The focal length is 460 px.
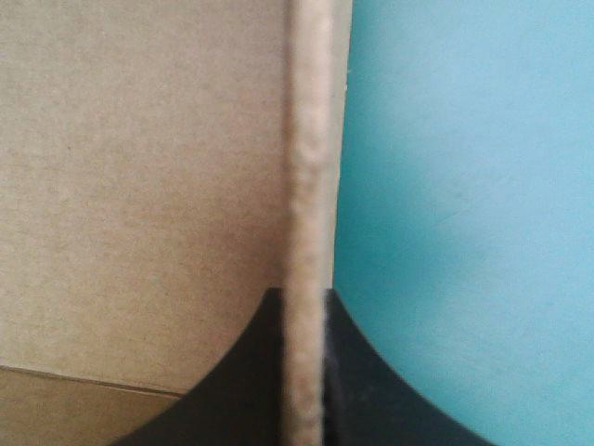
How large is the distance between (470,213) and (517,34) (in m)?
0.070

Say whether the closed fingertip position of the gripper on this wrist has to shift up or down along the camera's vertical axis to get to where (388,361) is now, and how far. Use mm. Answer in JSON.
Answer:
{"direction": "down", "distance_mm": 39}

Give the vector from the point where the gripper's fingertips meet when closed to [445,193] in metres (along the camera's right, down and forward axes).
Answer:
(0.060, -0.035, 0.067)

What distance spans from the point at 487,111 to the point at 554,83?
0.98 inches

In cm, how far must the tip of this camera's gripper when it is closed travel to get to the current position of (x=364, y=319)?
8.8

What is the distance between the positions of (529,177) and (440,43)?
0.063m

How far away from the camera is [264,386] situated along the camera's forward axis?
7.5cm

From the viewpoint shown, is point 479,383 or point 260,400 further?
point 479,383

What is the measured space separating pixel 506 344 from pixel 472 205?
60mm

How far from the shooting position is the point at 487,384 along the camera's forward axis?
197 millimetres

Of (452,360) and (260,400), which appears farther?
(452,360)

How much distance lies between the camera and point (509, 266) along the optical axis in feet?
0.620

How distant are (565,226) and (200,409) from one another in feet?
0.550

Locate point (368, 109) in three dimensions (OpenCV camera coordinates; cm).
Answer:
(3.0, -3.8, 18.9)

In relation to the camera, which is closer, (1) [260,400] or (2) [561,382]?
(1) [260,400]

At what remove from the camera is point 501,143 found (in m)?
0.182

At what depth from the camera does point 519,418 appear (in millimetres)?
197

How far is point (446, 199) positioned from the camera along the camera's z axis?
189 millimetres

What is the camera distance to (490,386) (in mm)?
197

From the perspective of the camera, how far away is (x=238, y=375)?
0.257 ft

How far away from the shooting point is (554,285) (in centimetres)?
18.7

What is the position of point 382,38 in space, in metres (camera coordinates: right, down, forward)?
(0.034, -0.065, 0.183)

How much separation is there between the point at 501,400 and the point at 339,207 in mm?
107

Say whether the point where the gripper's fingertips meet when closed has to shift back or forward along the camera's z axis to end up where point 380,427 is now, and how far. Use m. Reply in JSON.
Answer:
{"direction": "back", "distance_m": 0.059}

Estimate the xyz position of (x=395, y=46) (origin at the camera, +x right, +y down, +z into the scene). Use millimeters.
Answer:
(40, -61, 183)
